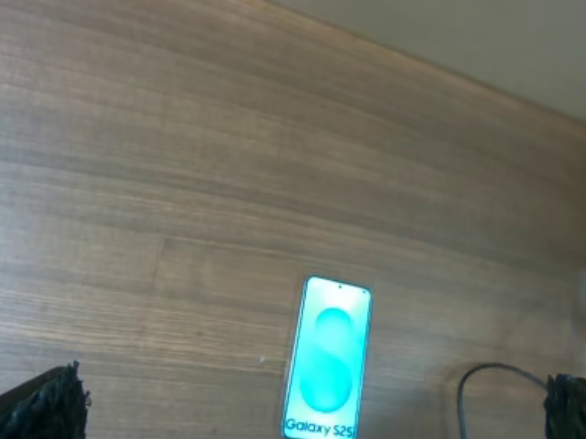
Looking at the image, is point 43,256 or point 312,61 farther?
point 312,61

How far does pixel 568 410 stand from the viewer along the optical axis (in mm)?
90

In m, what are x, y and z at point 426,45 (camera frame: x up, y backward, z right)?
(0.210, -0.586, 0.160)

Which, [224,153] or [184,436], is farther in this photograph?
[224,153]

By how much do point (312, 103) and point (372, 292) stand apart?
0.212 m

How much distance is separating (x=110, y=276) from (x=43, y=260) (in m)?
0.052

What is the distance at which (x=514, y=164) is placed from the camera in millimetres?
618

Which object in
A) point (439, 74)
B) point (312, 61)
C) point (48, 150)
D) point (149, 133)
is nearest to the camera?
point (48, 150)

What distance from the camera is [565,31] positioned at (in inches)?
20.91

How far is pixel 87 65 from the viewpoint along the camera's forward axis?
0.464 metres

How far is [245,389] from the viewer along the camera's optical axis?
0.432 metres

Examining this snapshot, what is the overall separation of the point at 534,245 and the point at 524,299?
73mm

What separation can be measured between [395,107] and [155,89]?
0.267m

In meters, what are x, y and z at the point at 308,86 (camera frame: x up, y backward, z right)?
(0.145, -0.540, 0.017)

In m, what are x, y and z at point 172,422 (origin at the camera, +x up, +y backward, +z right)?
(-0.165, -0.407, -0.097)

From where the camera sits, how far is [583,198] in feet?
2.120

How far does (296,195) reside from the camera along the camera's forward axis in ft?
1.640

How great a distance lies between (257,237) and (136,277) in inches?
4.46

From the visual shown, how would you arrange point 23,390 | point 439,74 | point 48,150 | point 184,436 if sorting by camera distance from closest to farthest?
point 23,390, point 184,436, point 48,150, point 439,74

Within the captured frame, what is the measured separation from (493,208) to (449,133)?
10.6 cm

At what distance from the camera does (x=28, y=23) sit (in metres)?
0.456

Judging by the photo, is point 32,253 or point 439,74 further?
point 439,74

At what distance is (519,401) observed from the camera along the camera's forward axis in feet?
1.721
